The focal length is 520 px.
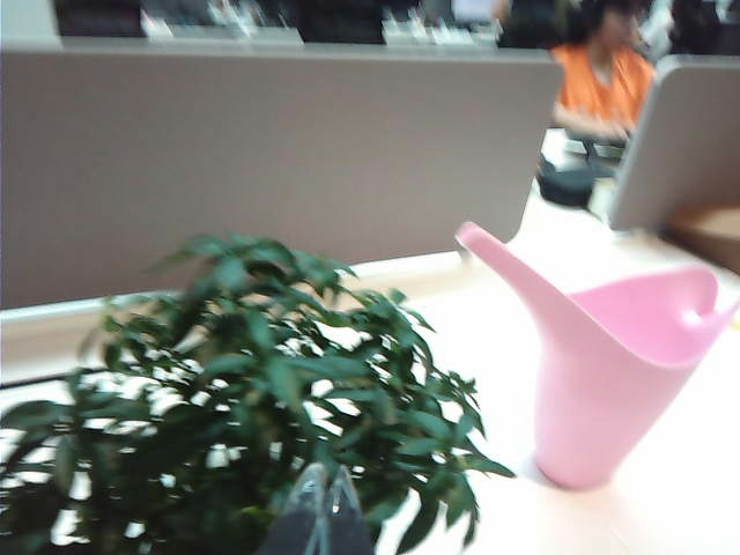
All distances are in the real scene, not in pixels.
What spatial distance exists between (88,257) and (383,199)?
415 mm

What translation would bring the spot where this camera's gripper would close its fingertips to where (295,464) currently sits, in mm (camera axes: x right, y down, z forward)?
(-20, 26, 87)

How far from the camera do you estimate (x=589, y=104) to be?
2.18m

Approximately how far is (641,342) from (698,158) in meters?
0.72

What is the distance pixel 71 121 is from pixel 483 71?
538 mm

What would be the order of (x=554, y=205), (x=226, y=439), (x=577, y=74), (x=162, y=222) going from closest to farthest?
(x=226, y=439) < (x=162, y=222) < (x=554, y=205) < (x=577, y=74)

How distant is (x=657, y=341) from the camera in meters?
0.48

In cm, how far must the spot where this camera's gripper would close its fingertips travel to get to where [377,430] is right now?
12.1

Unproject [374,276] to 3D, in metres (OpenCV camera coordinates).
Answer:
(-0.010, -0.003, 0.865)

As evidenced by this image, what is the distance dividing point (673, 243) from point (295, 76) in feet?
2.69

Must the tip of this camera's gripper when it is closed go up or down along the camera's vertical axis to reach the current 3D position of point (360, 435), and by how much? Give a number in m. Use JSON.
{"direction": "down", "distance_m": 0.025}

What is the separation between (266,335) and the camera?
19.2cm

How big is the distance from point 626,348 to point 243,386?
0.29m

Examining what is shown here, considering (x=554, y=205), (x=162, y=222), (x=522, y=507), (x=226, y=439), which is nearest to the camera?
(x=226, y=439)

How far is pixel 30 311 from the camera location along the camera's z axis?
27.79 inches

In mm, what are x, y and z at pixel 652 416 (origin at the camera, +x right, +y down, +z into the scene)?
(224, 113, 433)

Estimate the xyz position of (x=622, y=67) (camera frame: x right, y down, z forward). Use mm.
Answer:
(964, -840, 2096)

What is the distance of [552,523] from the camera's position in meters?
0.50

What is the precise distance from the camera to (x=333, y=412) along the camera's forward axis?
0.724ft

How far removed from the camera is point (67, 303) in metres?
0.71

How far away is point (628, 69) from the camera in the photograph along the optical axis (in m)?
2.09

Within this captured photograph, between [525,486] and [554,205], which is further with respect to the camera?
[554,205]

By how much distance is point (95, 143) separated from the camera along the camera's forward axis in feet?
2.03

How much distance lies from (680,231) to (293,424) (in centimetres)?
111.7

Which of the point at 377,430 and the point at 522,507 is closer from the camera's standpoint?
the point at 377,430

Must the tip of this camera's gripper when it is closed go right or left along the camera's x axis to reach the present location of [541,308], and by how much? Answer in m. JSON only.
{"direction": "right", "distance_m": 0.128}

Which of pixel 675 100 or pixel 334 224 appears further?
pixel 675 100
